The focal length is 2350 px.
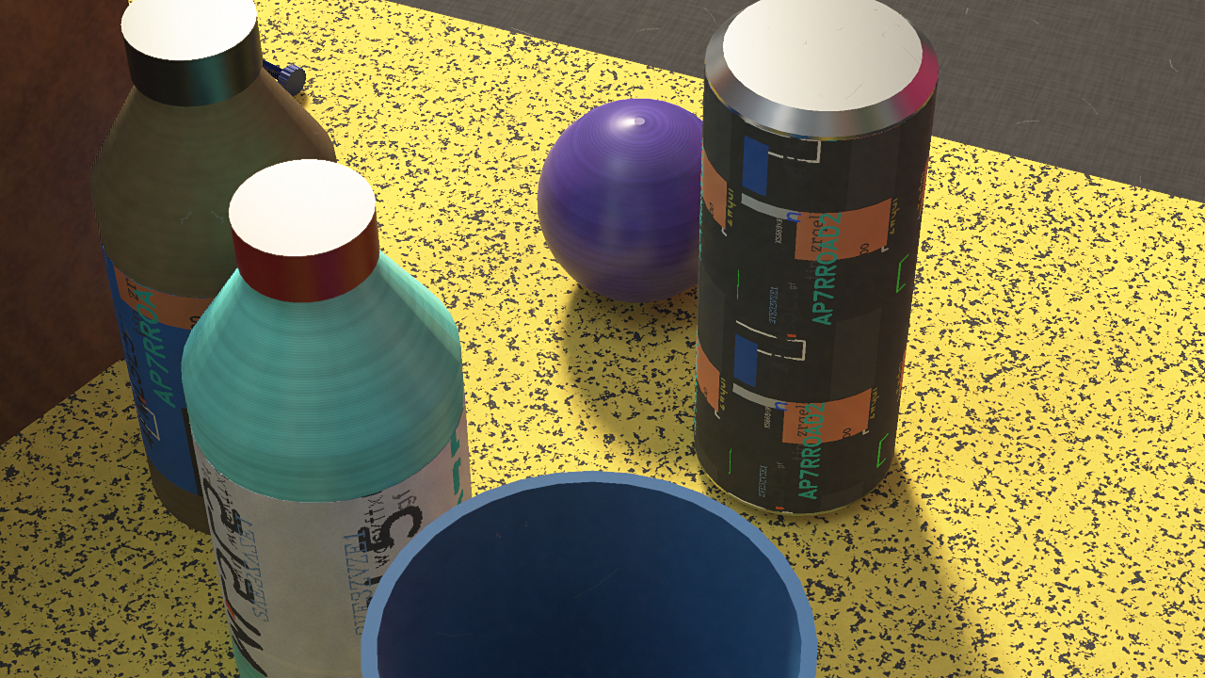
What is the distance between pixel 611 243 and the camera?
2.067 feet

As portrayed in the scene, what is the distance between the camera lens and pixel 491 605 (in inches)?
18.91

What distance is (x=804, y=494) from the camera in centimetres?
59.7

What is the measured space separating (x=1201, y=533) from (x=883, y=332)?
10.7cm

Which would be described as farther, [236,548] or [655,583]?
[236,548]

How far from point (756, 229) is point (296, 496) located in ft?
0.404

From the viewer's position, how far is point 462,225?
690 millimetres

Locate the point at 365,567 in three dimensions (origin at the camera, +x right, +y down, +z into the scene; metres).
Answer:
(-0.052, 0.050, 0.518)

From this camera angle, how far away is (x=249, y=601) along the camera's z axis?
53.5 cm

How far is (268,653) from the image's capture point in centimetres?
54.5

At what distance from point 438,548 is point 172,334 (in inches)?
4.86

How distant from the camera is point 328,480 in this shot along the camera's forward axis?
49.6 centimetres

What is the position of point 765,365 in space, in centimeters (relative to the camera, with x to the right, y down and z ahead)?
(4.0, 0.6, 56.8)

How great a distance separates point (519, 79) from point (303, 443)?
271 mm

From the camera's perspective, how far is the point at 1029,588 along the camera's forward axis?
59.1 centimetres

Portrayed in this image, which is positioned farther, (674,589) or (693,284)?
(693,284)

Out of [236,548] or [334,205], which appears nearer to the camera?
[334,205]
